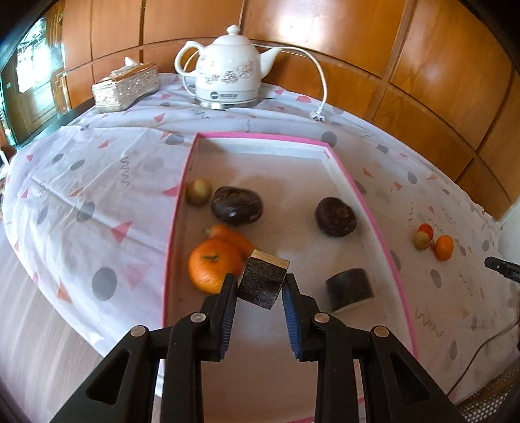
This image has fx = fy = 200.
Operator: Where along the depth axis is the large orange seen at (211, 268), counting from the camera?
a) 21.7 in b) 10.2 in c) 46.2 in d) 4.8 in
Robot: d
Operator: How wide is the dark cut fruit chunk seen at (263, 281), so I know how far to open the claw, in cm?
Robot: 2.1 cm
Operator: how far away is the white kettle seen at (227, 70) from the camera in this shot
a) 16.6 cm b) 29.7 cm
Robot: b
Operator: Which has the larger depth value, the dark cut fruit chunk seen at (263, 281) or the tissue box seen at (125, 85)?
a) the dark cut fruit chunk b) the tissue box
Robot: b
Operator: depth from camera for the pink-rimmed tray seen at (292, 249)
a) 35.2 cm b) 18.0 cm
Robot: b
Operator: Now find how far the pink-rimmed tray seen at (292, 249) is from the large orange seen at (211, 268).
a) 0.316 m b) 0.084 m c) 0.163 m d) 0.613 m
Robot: b
